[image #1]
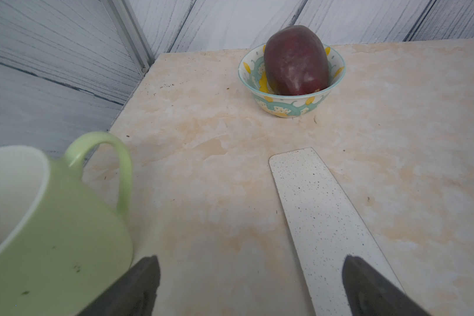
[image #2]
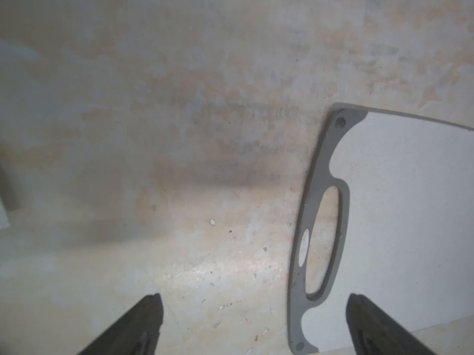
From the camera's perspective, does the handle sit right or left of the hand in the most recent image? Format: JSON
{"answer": "right"}
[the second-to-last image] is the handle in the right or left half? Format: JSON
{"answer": "left"}
